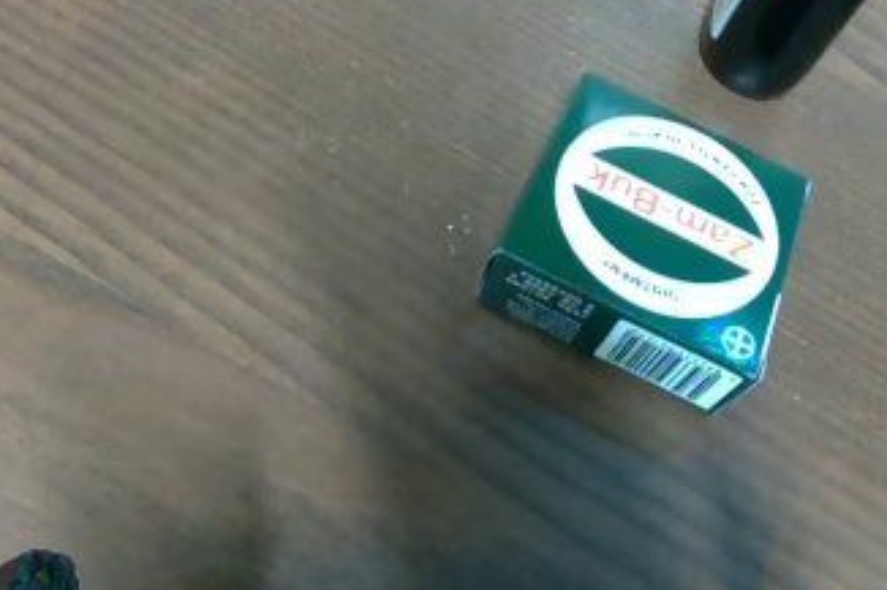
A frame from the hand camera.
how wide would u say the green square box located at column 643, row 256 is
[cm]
Approx. 6.3 cm.
